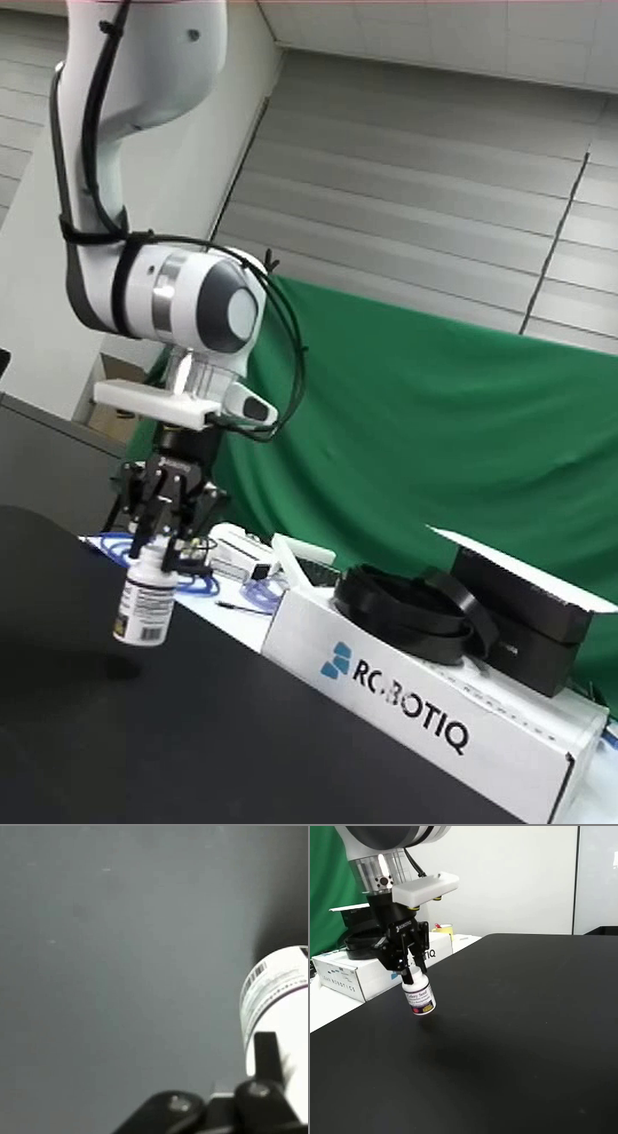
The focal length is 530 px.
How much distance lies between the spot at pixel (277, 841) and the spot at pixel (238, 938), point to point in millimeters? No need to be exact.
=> The distance of the spot at pixel (277, 841) from the spot at pixel (238, 938) is about 53 mm.
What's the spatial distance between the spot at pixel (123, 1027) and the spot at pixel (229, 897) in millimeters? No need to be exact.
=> From the spot at pixel (123, 1027) to the spot at pixel (229, 897) it is 98 mm.
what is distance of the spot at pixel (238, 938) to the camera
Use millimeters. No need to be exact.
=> The camera depth at the spot at pixel (238, 938) is 275 mm.
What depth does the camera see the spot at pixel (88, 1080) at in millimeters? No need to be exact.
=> The estimated depth of the spot at pixel (88, 1080) from the camera is 328 mm.
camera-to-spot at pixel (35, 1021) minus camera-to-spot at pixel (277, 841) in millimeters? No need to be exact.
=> Taking the spot at pixel (277, 841) as the reference, the spot at pixel (35, 1021) is farther away by 68 mm.
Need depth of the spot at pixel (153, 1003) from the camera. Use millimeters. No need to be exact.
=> Relative to the camera, the spot at pixel (153, 1003) sits at a depth of 300 mm.
